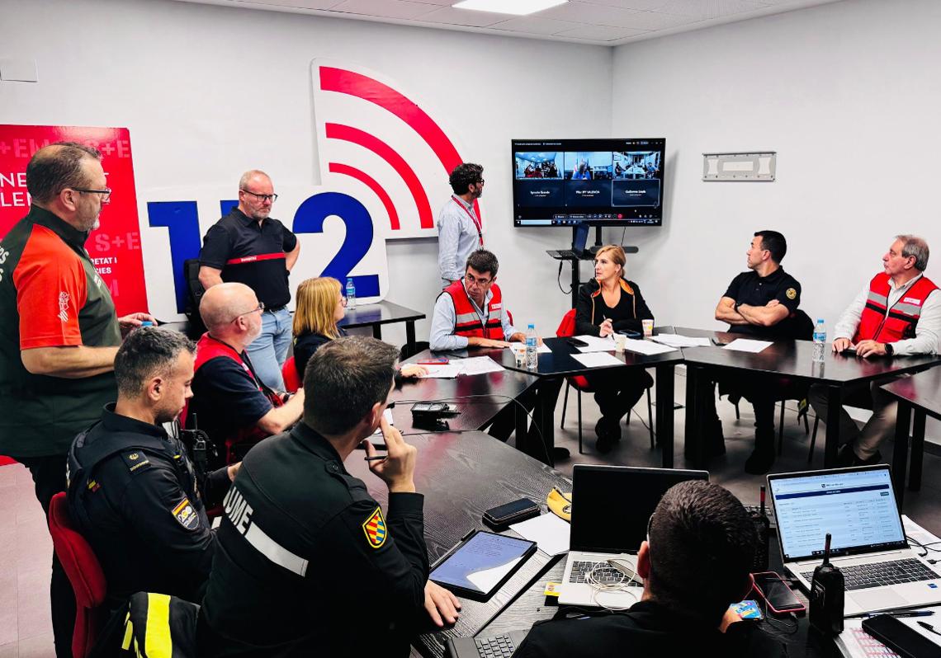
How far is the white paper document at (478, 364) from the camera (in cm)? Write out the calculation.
Edges: (457, 374), (503, 367)
True span parallel to the image plane ~ 24.6 cm
Span in the image = sqrt((503 - 457)**2 + (374 - 367)**2) = 47 px
Focal length ~ 730 px
Depth = focal length * true span / span in the image = 730 * 24.6 / 47 = 382.1 cm
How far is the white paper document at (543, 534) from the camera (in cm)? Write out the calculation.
Edges: (516, 523), (566, 553)
True span parallel to the image plane ~ 17.0 cm
Span in the image = sqrt((566 - 516)**2 + (553 - 523)**2) = 58 px
Depth = focal length * true span / span in the image = 730 * 17.0 / 58 = 214.0 cm
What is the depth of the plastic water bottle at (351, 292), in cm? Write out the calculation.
Edges: (349, 276), (351, 308)
True span parallel to the image plane ~ 25.3 cm
Span in the image = sqrt((351 - 349)**2 + (308 - 276)**2) = 32 px
Depth = focal length * true span / span in the image = 730 * 25.3 / 32 = 577.2 cm
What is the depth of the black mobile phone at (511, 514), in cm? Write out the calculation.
Edges: (483, 524), (537, 503)
True span parallel to the image plane ~ 17.7 cm
Span in the image = sqrt((537 - 483)**2 + (524 - 503)**2) = 58 px
Depth = focal length * true span / span in the image = 730 * 17.7 / 58 = 222.8 cm
